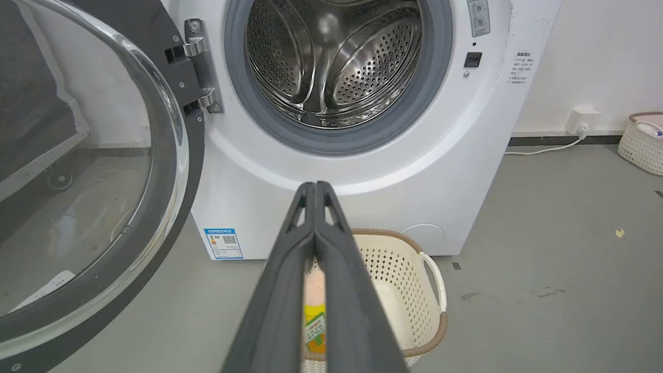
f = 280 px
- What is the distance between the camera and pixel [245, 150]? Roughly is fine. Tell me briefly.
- Approximately 498 millimeters.
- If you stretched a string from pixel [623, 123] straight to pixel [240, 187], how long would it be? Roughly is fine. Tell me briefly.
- Best guess: 1479 millimeters.
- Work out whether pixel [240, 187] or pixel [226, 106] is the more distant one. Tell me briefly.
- The more distant is pixel [240, 187].
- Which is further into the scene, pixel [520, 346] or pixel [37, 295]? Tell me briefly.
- Pixel [520, 346] is the farther one.
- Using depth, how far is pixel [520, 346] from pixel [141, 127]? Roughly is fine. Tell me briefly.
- Close to 753 millimeters.
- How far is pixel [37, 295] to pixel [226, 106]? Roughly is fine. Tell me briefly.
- Roughly 331 millimeters in a straight line.
